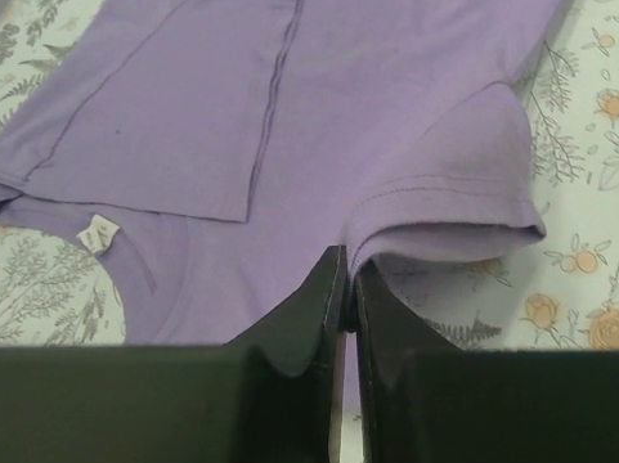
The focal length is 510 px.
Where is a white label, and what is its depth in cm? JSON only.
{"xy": [98, 238], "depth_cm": 36.2}
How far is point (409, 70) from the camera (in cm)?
36.0
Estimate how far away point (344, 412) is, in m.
0.10
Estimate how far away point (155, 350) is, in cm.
3.3
